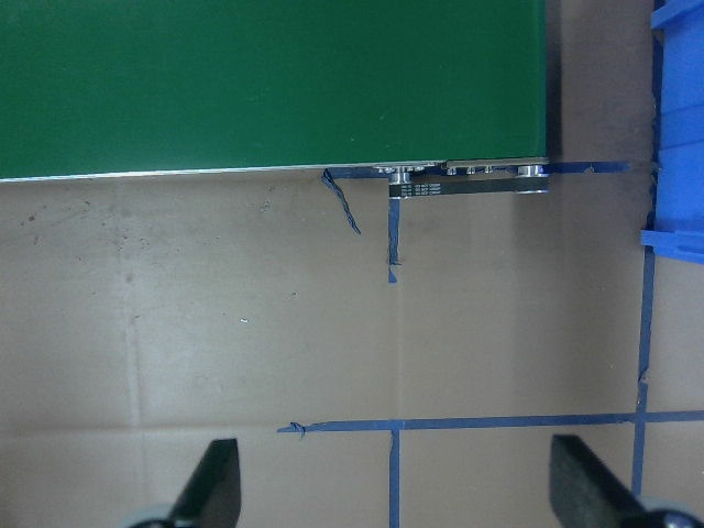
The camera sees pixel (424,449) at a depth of 19 inches.
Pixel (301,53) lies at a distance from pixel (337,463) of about 15 inches.
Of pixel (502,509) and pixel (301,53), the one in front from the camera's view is pixel (301,53).
